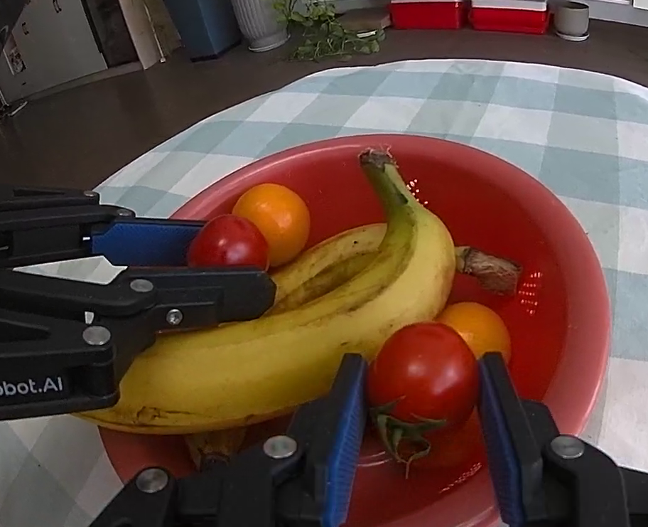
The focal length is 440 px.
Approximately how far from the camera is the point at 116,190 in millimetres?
369

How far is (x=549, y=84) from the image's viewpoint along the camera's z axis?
32.1cm

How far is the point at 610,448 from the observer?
0.422ft

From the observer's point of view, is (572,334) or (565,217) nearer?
(572,334)

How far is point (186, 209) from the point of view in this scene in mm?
211

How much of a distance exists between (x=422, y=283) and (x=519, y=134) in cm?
19.6

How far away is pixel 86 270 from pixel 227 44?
2.373 m

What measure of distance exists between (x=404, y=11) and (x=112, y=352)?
209.0 cm

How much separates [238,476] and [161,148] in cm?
39.1

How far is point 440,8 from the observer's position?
1672 millimetres

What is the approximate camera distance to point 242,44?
7.620 ft

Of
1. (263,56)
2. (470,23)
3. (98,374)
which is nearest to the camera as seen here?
(98,374)

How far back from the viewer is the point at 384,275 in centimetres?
14.8

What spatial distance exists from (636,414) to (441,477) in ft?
0.279

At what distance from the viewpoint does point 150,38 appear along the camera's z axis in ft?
8.475

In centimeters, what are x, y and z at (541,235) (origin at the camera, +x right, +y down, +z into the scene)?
(8.1, -1.1, 14.8)

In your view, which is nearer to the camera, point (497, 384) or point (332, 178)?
point (497, 384)

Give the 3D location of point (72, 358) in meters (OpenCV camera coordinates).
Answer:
(-0.056, 0.020, 0.082)

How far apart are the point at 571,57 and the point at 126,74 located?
2.905 metres

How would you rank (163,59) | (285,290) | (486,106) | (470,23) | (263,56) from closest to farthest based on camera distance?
(285,290)
(486,106)
(470,23)
(263,56)
(163,59)

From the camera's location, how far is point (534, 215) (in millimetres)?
153

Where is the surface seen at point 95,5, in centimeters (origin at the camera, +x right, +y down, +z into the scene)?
(-181.1, -182.5, 249.2)

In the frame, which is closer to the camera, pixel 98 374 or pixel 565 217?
pixel 98 374
